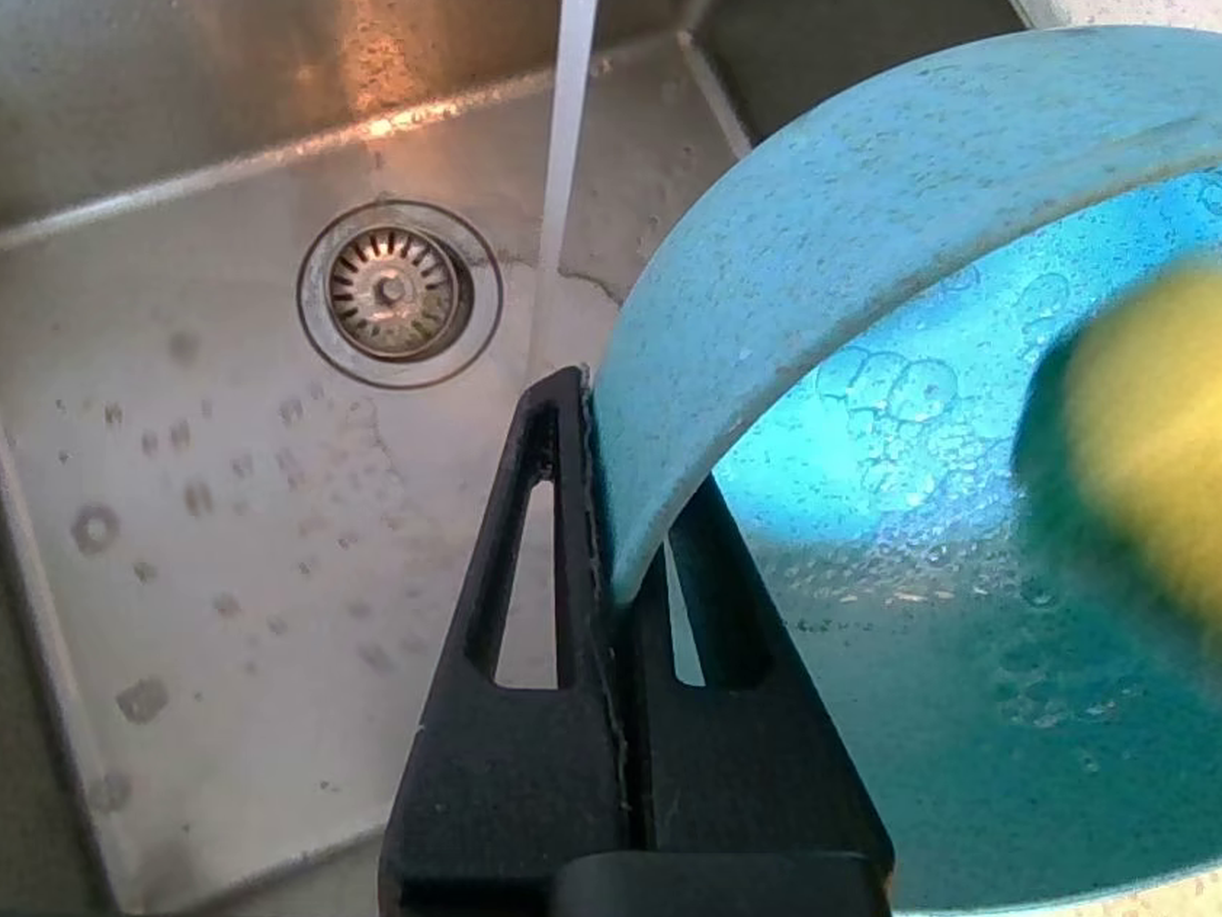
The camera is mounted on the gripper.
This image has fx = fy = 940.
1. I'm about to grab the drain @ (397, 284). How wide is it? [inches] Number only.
4.5
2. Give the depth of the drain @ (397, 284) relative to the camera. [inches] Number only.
21.3
